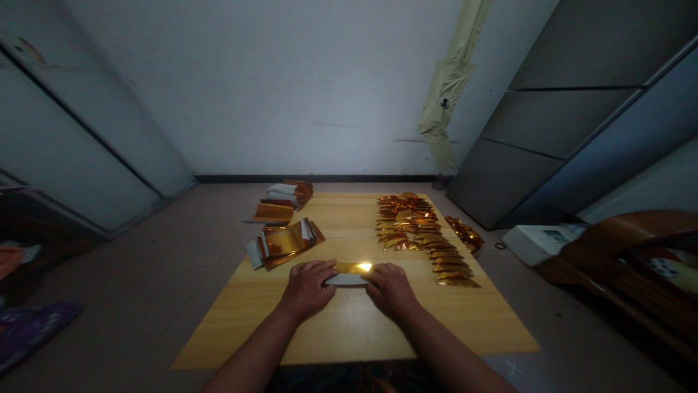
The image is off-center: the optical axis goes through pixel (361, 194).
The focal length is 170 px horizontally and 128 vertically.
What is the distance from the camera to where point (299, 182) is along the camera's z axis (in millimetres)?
661

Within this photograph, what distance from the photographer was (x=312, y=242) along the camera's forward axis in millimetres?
460

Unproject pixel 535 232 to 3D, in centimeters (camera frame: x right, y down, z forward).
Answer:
(106.5, 31.3, 105.3)

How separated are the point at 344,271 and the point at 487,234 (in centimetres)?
131.4

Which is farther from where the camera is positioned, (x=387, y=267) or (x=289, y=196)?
(x=289, y=196)

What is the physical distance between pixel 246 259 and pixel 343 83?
149.0 cm

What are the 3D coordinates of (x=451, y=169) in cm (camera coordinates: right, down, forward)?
(97.0, -35.7, 188.0)

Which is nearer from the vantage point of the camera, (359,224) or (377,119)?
(359,224)

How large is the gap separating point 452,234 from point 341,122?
1367 mm

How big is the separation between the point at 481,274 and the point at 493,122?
1262 mm

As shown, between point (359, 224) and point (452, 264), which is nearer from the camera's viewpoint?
point (452, 264)

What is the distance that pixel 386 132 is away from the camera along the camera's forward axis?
1482 mm

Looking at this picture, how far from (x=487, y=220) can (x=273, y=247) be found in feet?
4.60

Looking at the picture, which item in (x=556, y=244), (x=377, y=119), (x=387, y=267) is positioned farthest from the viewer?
(x=377, y=119)

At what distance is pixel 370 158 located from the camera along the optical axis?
1633 mm

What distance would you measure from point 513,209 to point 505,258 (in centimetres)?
41.3

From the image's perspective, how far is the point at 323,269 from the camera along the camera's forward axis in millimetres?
380

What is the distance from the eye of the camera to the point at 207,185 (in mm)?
1878

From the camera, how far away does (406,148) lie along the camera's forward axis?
5.237 ft

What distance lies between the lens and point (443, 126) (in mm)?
1484

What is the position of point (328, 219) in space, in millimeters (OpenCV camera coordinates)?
(-112, 111, 568)

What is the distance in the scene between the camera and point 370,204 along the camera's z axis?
2.192 feet

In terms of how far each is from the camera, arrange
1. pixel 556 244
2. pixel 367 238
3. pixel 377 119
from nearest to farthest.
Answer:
pixel 367 238 → pixel 556 244 → pixel 377 119
